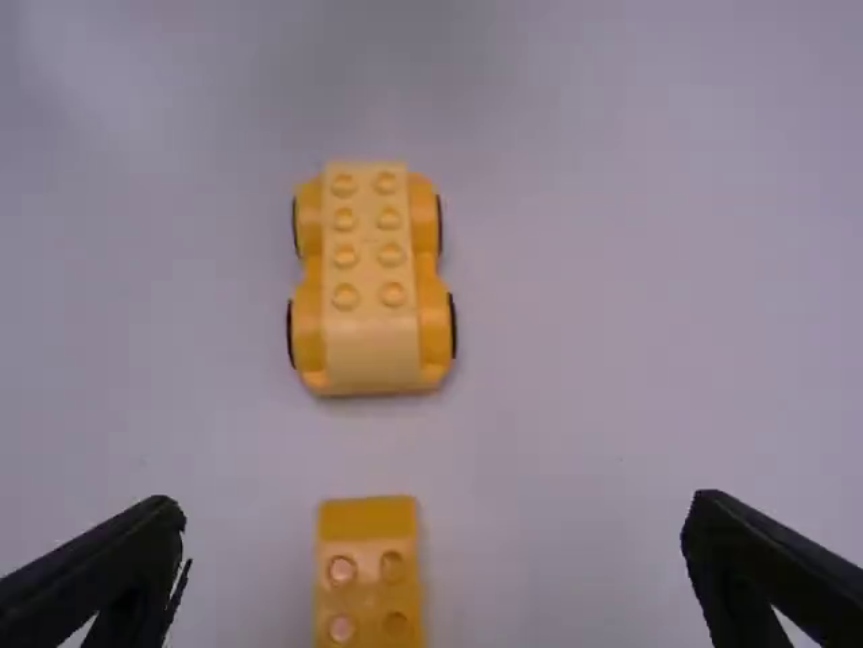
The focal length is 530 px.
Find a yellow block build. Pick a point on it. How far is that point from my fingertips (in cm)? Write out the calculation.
Where the fingertips would meet: pixel (436, 524), depth ≈ 9.5 cm
Yellow block build: pixel (370, 309), depth ≈ 18.0 cm
Forward = object depth − fingertip depth = 18.0 − 9.5 = 8.5 cm
Right of the fingertips ≈ -2.2 cm
Down from the fingertips ≈ -4.2 cm
Straight-line distance = √(forward² + right² + down²) = √(8.5² + (-2.2)² + (-4.2)²) = 9.7 cm
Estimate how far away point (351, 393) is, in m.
0.193
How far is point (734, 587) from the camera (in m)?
0.082
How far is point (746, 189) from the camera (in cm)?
26.2
